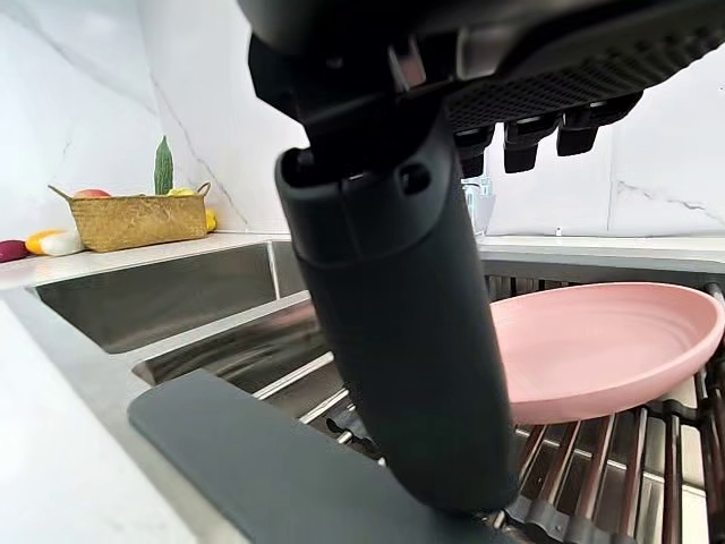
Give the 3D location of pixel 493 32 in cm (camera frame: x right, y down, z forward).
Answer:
(1.6, -3.2, 4.4)

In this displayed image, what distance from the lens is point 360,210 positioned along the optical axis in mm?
45

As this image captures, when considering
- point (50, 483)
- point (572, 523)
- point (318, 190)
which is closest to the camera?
point (318, 190)

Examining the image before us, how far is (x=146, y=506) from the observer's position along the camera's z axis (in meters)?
0.097

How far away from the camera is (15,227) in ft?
2.696

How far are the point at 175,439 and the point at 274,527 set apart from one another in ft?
0.190

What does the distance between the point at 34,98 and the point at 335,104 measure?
124.4 cm

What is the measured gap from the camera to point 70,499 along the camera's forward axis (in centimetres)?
9.7

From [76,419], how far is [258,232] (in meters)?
0.716

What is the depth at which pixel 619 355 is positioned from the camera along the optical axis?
0.238 m

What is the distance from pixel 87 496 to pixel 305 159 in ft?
0.392

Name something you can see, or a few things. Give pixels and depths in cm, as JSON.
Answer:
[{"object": "plate", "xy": [600, 346], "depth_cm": 25.6}]

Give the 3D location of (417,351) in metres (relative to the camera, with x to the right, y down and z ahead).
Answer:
(0.007, 0.012, 0.053)

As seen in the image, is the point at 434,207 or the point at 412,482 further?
the point at 412,482

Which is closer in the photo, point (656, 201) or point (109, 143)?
point (656, 201)

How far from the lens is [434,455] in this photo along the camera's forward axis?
2.39 inches

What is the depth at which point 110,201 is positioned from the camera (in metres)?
0.714

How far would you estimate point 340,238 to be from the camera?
1.84 inches
